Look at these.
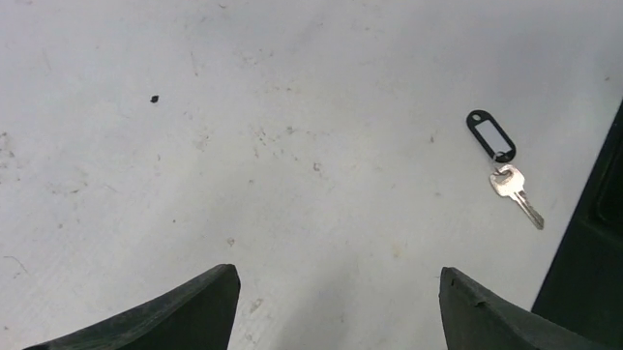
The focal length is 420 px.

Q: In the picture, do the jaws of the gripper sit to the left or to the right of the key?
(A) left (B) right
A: A
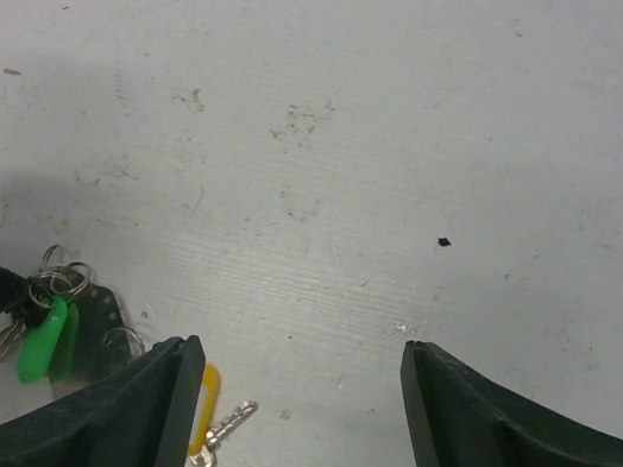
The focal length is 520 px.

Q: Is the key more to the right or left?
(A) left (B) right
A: A
